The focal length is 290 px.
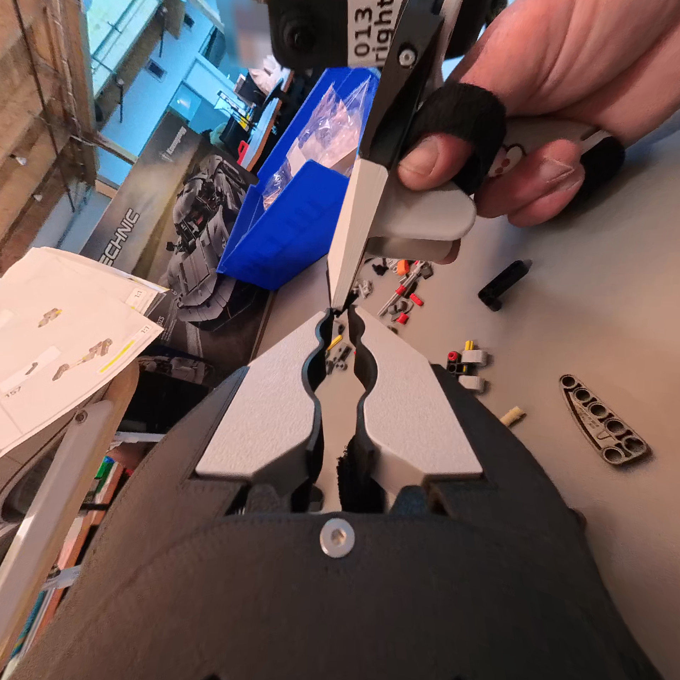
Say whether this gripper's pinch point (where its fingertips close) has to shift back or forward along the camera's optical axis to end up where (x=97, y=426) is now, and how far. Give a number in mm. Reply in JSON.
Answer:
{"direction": "forward", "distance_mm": 120}

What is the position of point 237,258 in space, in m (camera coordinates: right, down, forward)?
(-0.155, -0.123, 0.431)

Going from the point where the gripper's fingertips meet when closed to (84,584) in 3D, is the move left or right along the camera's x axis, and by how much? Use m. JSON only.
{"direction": "left", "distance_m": 0.042}

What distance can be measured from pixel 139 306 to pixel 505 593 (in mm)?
362

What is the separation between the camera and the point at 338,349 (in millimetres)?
302

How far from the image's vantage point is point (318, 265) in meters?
0.42

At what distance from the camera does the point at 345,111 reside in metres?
0.38

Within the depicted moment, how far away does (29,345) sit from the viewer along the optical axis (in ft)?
0.97

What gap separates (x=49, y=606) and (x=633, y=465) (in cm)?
195.8

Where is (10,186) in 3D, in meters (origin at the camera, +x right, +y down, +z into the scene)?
(-5.140, -2.395, 4.450)

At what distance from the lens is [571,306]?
0.493 feet

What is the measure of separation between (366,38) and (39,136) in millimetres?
7312

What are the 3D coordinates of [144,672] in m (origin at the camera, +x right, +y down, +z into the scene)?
(-0.025, 0.043, 0.036)

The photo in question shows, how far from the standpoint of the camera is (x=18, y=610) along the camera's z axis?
248 millimetres

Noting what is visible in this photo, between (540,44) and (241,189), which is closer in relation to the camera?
(540,44)

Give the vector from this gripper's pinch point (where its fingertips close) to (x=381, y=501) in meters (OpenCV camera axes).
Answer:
(0.028, 0.122, 0.037)

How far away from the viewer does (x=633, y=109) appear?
12.3cm

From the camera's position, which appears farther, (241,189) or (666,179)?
(241,189)

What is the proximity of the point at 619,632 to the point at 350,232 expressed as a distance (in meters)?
0.13

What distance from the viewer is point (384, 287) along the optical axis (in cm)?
28.0

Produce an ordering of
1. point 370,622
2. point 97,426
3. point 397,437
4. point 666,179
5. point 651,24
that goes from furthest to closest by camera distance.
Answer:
point 97,426 → point 666,179 → point 651,24 → point 397,437 → point 370,622

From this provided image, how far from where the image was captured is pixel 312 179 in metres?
0.29

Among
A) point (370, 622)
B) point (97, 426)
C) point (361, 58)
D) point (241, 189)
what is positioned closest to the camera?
point (370, 622)

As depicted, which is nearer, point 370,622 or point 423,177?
point 370,622

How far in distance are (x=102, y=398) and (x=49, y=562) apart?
0.15m

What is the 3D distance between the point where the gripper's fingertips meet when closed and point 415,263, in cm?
13.2

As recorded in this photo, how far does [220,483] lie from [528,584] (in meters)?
0.06
